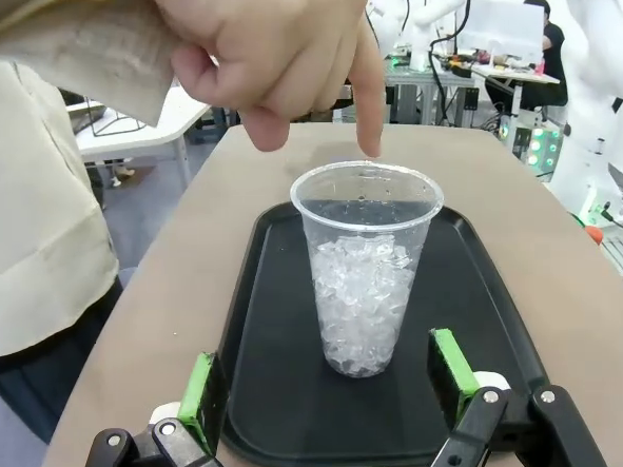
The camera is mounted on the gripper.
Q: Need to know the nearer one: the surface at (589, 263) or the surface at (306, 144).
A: The surface at (589, 263)
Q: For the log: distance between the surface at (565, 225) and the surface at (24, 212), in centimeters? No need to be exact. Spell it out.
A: Sixty-nine centimetres
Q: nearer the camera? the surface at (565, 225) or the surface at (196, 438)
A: The surface at (196, 438)
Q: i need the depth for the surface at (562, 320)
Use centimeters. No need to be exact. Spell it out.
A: Thirty-two centimetres
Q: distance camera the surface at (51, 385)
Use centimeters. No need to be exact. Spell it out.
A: Thirty-nine centimetres
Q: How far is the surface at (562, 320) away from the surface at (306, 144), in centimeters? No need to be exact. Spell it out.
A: Fifty-three centimetres
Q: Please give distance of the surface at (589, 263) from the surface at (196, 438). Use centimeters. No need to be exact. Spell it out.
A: Forty-nine centimetres
